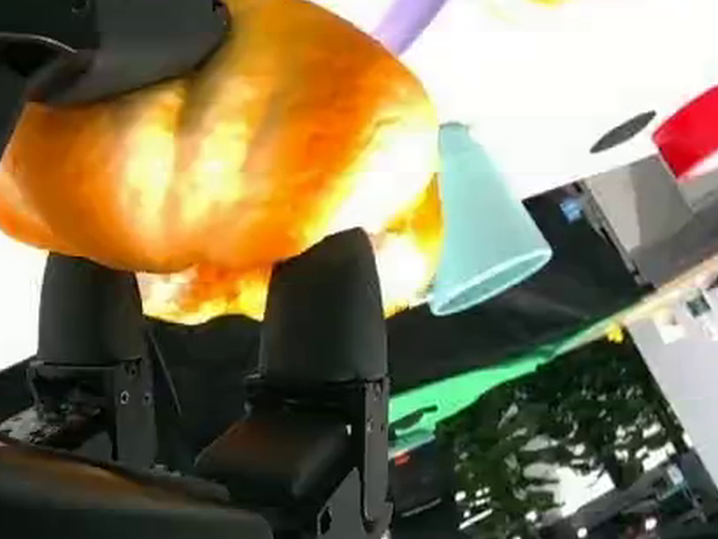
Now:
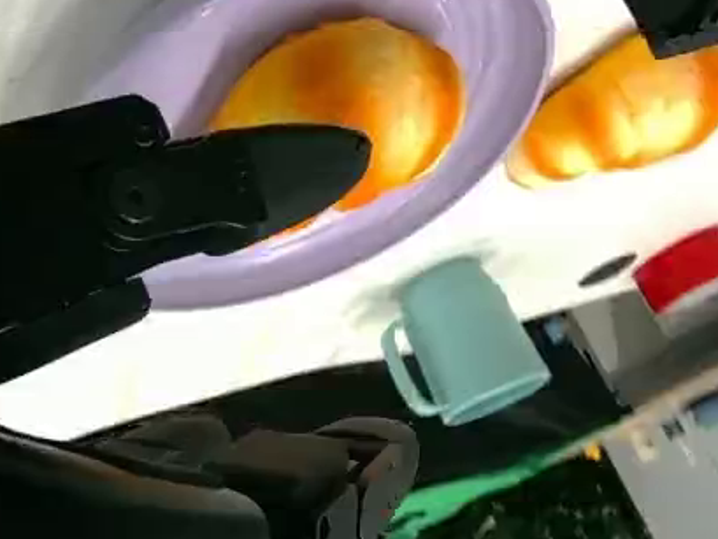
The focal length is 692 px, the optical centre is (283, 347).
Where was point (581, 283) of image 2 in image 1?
[593, 149]
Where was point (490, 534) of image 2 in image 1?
[513, 421]
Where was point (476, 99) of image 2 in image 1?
out of view
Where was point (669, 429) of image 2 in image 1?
[694, 306]
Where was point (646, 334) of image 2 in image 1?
[670, 205]
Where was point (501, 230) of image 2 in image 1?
[490, 88]
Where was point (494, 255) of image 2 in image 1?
[485, 120]
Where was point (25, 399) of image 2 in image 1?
out of view
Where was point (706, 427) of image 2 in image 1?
out of view
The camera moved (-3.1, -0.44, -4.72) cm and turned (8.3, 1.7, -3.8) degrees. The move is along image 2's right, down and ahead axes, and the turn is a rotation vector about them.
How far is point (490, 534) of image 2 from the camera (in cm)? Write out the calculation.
In image 1: (513, 421)
Lens distortion: small
With the camera's turn undone = (513, 421) rotated by (-8.3, -1.7, 3.8) degrees = (488, 538)
Shift in y = 538 - 534 = 4 px, too small to triangulate
Depth: about 396.1 cm
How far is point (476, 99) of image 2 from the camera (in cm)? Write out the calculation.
In image 1: out of view, so can't triangulate
Depth: about 27.9 cm
